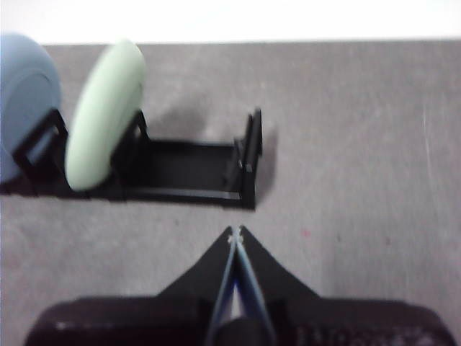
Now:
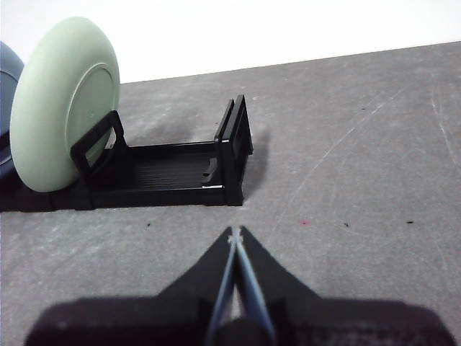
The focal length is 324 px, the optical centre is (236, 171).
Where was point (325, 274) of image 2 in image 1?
[320, 282]
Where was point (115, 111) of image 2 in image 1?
[141, 111]
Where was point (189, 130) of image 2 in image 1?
[202, 119]
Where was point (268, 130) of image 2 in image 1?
[276, 130]
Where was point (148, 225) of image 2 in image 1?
[177, 223]
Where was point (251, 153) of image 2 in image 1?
[261, 156]
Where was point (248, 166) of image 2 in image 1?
[259, 169]
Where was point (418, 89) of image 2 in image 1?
[414, 96]
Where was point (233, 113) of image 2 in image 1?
[253, 131]
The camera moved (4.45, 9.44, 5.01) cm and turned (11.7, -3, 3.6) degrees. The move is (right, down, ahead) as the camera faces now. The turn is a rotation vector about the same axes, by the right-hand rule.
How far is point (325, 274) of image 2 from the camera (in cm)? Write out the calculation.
Same point in image 1: (320, 282)
Lens distortion: small
Without the rotation = (320, 282) rotated by (-11.7, 3, -3.6) degrees = (358, 358)
Parallax in y = 358 - 274 = 84 px
Pixels from centre = 358 - 171 = 187 px
Depth = (focal length × move down - pixels from centre × move ahead) / parallax = (324 × 9.44 - 187 × 5.01) / 84 = (3058.56 - 936.87) / 84 = 2121.69 / 84 = 25.3 cm
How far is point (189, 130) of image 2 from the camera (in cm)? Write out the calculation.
Same point in image 1: (202, 119)
Lens distortion: small
Without the rotation = (202, 119) rotated by (-11.7, 3, -3.6) degrees = (218, 187)
Parallax in y = 187 - 130 = 57 px
Pixels from centre = 187 - 171 = 16 px
Depth = (focal length × move down - pixels from centre × move ahead) / parallax = (324 × 9.44 - 16 × 5.01) / 57 = (3058.56 - 80.16) / 57 = 2978.4 / 57 = 52.3 cm
